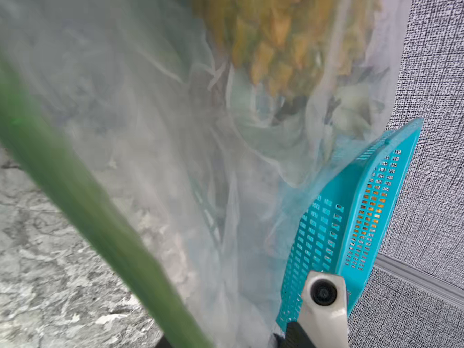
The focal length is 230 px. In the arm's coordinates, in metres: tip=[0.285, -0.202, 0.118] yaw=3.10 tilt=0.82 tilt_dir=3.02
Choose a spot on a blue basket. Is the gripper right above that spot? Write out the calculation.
Blue basket: pixel (344, 221)
Where the gripper would land: (120, 225)
Offset right in the picture: about 0.170 m
Offset up in the picture: about -0.036 m
Picture right, in the arm's axes = (cos(yaw), sin(yaw)) = (cos(3.10), sin(3.10)) = (-0.999, 0.042)
Picture up, in the arm's axes = (-sin(yaw), cos(yaw)) = (-0.042, -0.999)
Move = offset right * picture right + offset up * picture up = 0.170 * (-0.999, 0.042) + (-0.036) * (-0.042, -0.999) = (-0.168, 0.043) m
Target = tip + move = (0.285, -0.202) + (-0.168, 0.043) = (0.117, -0.159) m
Length of the move = sqrt((-0.168)^2 + 0.043^2) = 0.173 m
Lined up (within 0.02 m)? 0.173 >= 0.02, so no
